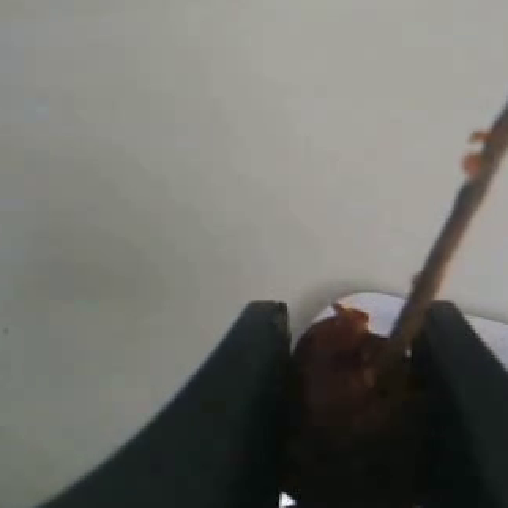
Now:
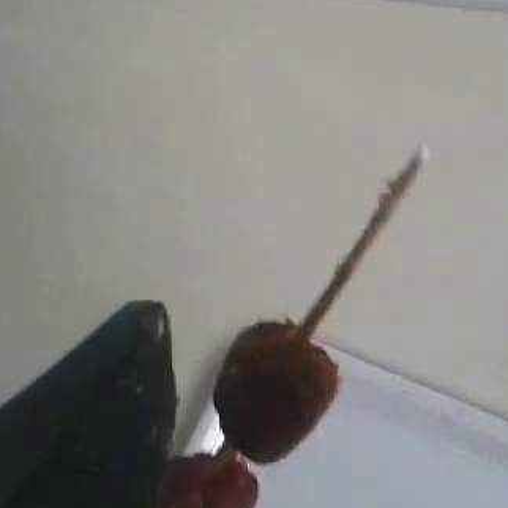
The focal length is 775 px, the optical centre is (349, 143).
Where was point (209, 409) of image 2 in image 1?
hidden
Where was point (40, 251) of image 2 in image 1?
[101, 249]
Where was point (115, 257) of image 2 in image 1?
[172, 242]
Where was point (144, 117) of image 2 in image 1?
[176, 87]
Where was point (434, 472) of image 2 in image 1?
out of view
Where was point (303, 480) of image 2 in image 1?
hidden
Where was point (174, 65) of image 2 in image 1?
[196, 23]
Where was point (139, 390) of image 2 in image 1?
on the gripper
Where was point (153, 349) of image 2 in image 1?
on the gripper
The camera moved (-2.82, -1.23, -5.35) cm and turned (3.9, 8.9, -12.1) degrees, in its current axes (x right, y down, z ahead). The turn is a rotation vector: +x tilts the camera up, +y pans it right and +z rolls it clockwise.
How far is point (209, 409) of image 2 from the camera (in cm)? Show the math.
In image 1: hidden, so can't triangulate
Depth by eye ≈ 33.0 cm
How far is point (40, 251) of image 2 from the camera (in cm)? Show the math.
In image 1: (101, 249)
Lens distortion: small
Without the rotation = (101, 249) rotated by (-3.9, -8.9, 12.1) degrees = (-67, 240)
Parallax in x = -67 - 40 = -107 px
Pixels from centre = -67 - 349 = -416 px
Depth = (focal length · move right - pixels from centre · move ahead) / parallax = (775 · (-2.82) - (-416) · (-5.35)) / (-107) = (-2185.5 - 2225.6) / (-107) = -4411.1 / (-107) = 41.2 cm
